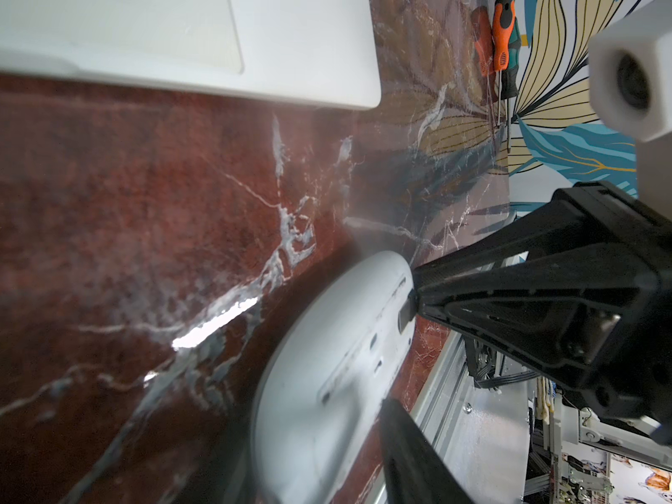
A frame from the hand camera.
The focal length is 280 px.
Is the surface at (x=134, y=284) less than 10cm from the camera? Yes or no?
Yes
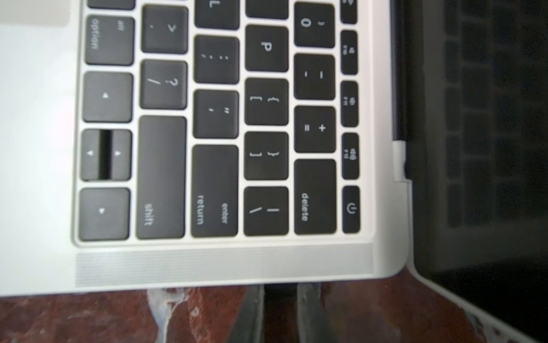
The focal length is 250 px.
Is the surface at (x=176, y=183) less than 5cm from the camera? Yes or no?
No
